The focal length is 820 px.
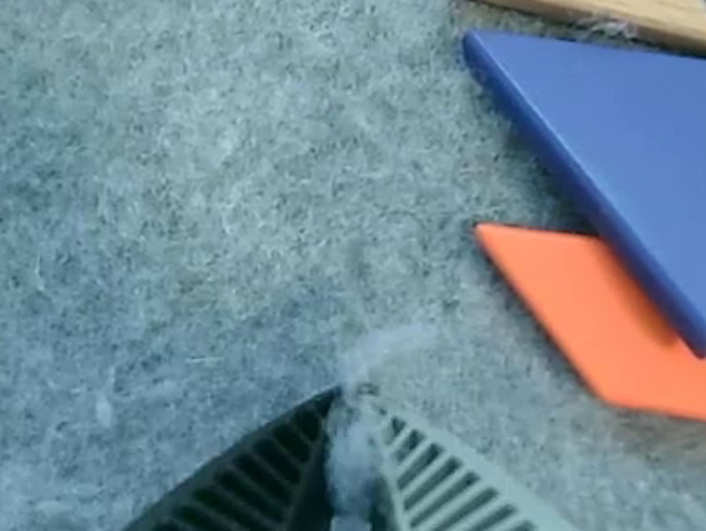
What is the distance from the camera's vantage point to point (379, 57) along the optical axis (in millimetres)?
149

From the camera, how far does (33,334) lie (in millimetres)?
160

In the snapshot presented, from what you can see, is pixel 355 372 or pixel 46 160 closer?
pixel 355 372

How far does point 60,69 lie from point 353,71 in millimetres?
61

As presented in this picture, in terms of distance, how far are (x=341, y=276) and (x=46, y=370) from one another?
0.200 feet

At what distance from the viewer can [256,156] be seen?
0.153 m

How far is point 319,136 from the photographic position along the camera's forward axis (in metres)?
0.150

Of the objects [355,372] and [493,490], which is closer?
[493,490]

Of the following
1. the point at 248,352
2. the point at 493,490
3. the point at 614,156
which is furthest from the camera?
the point at 248,352

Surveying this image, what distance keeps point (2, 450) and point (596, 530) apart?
11.0 centimetres

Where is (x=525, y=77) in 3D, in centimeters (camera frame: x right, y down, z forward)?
(2.8, -3.0, 13.0)

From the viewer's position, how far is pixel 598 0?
0.130 meters

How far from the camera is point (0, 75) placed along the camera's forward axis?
0.561 feet

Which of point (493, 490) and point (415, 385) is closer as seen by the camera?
point (493, 490)

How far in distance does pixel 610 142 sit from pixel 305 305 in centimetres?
5.9

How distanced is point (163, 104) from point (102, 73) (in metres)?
0.016

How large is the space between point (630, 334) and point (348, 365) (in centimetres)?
4.8

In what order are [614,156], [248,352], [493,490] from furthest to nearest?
[248,352] → [614,156] → [493,490]

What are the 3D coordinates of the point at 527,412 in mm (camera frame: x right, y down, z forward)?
(29, 24, 133)

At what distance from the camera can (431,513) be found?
0.324 ft

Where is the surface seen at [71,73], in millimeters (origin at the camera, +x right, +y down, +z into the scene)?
(-56, -38, 166)

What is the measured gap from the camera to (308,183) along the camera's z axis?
5.87 inches

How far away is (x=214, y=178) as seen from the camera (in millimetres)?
154
